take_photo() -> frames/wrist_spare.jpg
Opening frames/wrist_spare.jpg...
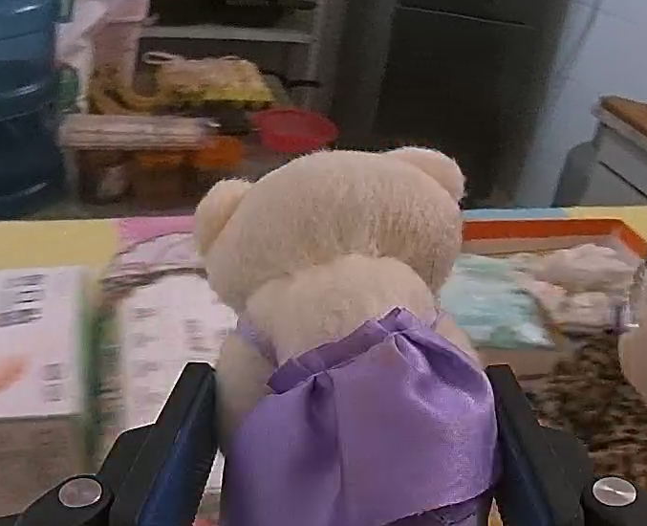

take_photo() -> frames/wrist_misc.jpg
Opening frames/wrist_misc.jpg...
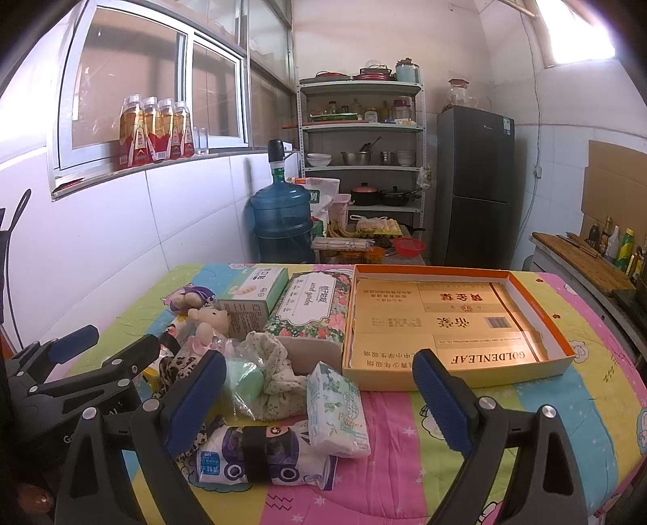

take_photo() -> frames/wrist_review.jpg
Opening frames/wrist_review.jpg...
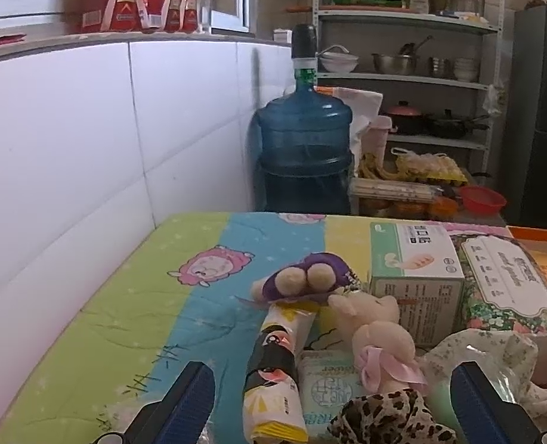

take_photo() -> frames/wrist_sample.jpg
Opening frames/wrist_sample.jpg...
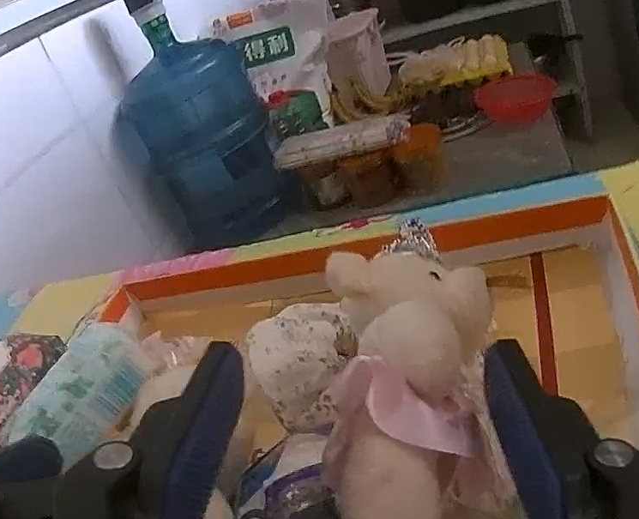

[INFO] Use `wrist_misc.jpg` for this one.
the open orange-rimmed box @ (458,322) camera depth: 30 centimetres
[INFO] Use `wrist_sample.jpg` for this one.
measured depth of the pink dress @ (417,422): 10 centimetres
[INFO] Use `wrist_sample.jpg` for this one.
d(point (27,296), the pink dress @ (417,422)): 52 centimetres
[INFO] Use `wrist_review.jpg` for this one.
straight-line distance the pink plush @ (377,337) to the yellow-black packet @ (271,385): 7 centimetres
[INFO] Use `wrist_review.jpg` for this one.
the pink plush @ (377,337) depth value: 19 centimetres
